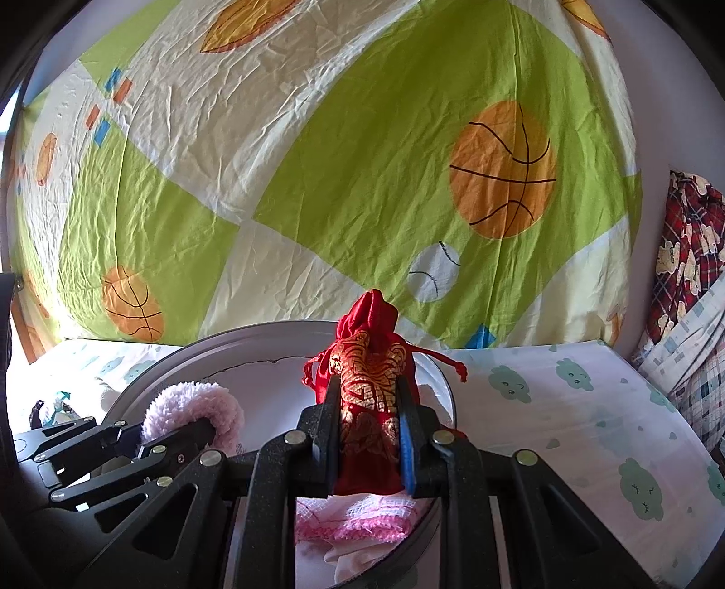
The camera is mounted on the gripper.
Range to pixel (327, 111)? I need it in cm. -> About 23.1 cm.
Depth comparison between pixel (265, 470) and pixel (403, 224): which is farther? -> Pixel (403, 224).
Which is at a greater distance from the camera, pixel (474, 190) or pixel (162, 367)? -> Pixel (474, 190).
How far is pixel (188, 211) away from pixel (265, 470)? I need it in cm. -> About 32.7 cm.
